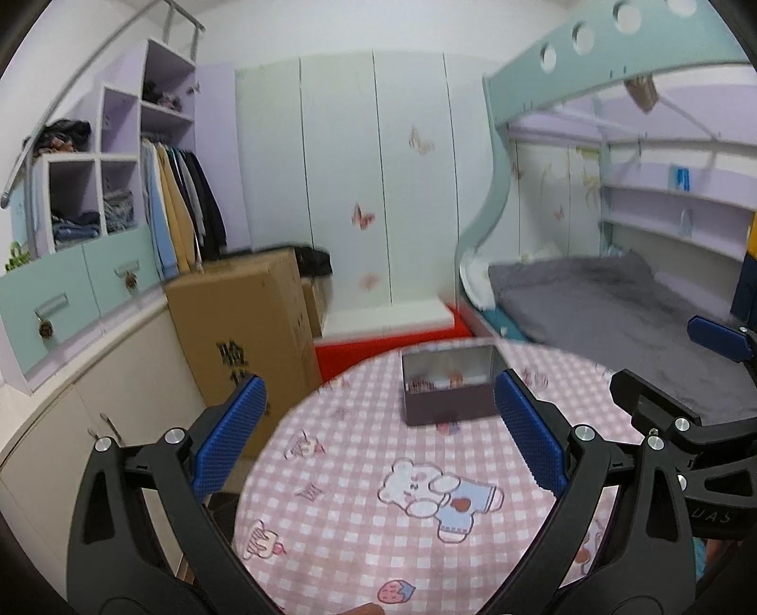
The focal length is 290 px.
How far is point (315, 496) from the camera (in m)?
0.260
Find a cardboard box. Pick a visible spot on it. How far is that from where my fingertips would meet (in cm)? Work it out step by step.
Where the fingertips would meet: at (380, 367), depth ≈ 13.1 cm
Cardboard box: at (313, 291), depth ≈ 128.0 cm
Forward = object depth - fingertip depth = 128.0 - 13.1 = 114.9 cm
Right of the fingertips ≈ -29.7 cm
Down from the fingertips ≈ -3.3 cm
Total distance = √(forward² + right² + down²) = √(114.9² + (-29.7)² + (-3.3)²) = 118.7 cm
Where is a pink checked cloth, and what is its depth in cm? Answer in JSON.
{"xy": [358, 507], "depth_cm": 24.5}
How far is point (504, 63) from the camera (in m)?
1.231
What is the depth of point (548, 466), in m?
0.063
